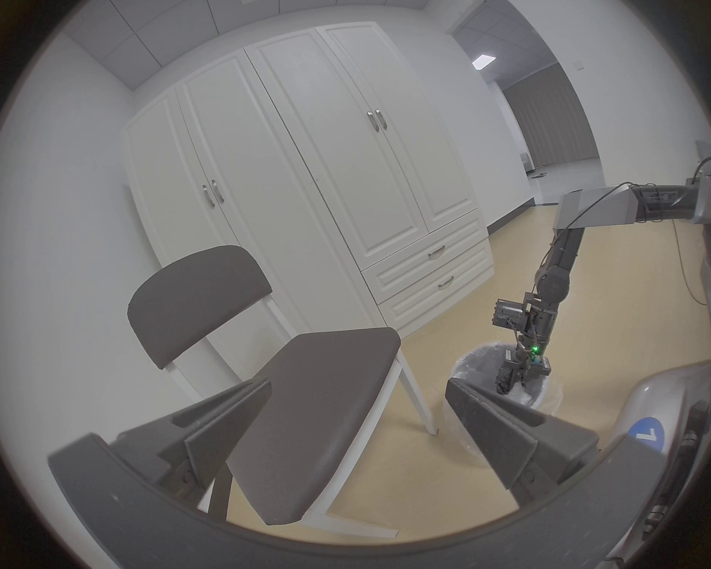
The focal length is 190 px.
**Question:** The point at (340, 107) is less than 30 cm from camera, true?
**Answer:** nope

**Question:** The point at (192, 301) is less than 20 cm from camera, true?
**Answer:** nope

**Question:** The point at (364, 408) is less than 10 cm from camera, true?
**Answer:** nope

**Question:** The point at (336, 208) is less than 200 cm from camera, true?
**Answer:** yep

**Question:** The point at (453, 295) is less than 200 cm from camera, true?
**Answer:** yep

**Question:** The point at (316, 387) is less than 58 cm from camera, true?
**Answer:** yep

